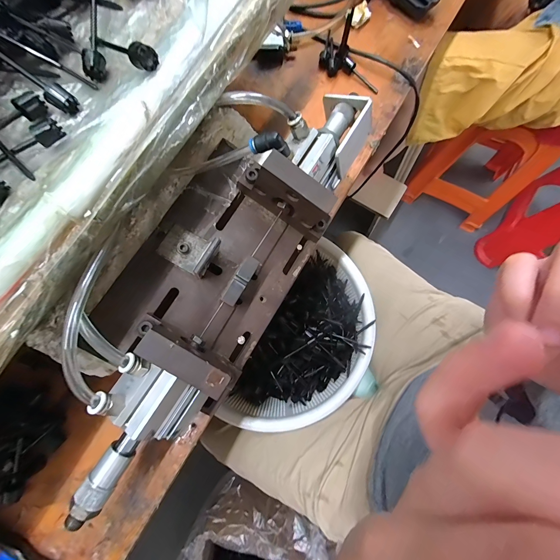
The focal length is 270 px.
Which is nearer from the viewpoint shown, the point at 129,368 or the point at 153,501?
the point at 129,368

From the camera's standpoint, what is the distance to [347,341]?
1.516 ft

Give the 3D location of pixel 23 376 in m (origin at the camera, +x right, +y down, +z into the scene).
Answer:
(-0.260, 0.098, 0.274)

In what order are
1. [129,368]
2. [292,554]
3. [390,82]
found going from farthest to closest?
[292,554], [390,82], [129,368]

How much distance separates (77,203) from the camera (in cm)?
17.2

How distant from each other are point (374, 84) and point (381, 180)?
60.3 centimetres

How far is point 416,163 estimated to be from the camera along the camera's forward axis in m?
0.978

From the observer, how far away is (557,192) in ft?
3.600

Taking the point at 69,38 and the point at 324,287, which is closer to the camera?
the point at 69,38

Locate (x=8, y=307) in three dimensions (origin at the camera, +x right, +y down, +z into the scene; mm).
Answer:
(-164, 16, 163)

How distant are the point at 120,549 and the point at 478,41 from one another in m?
0.912

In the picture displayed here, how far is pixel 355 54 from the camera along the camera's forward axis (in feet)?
1.278

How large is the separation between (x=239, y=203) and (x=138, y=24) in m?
0.162

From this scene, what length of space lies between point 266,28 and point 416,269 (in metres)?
1.015

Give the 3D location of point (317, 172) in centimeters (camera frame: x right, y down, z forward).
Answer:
(3.5, -10.0, 25.0)

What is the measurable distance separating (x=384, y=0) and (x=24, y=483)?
0.769 m

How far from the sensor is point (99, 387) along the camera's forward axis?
0.191 metres

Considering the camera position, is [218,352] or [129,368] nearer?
[129,368]

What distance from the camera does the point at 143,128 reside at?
0.618ft

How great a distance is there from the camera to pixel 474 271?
3.428 feet

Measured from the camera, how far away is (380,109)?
14.55 inches

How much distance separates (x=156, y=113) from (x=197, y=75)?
4.8 cm

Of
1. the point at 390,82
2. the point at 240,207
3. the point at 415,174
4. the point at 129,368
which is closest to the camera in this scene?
the point at 129,368
